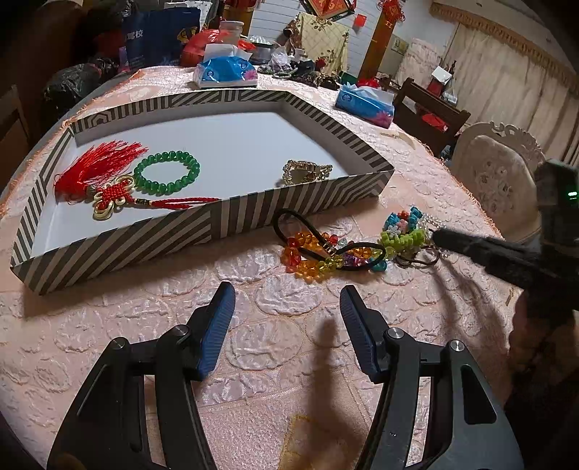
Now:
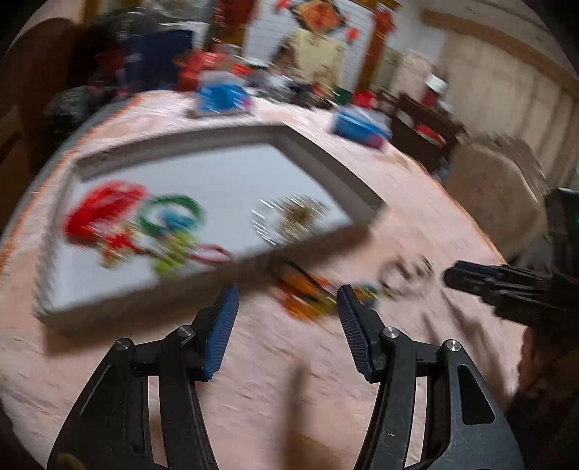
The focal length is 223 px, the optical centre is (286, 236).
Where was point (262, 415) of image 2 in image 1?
[258, 390]
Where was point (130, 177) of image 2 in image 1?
[127, 138]
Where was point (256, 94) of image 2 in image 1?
[259, 70]
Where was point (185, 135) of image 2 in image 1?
[185, 97]
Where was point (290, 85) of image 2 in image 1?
[294, 63]
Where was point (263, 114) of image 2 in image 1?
[266, 86]
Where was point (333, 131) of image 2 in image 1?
[336, 106]
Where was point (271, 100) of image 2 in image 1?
[275, 76]
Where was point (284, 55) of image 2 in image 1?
[289, 38]
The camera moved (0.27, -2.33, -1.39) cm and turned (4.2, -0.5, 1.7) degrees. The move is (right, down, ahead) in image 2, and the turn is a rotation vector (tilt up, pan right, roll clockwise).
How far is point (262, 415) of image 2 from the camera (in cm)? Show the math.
In image 1: (258, 390)
Lens distortion: too large to triangulate
Estimated depth ~ 10.3 cm
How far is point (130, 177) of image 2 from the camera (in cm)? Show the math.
In image 1: (127, 138)
Lens distortion: too large to triangulate
Estimated depth ~ 22.5 cm
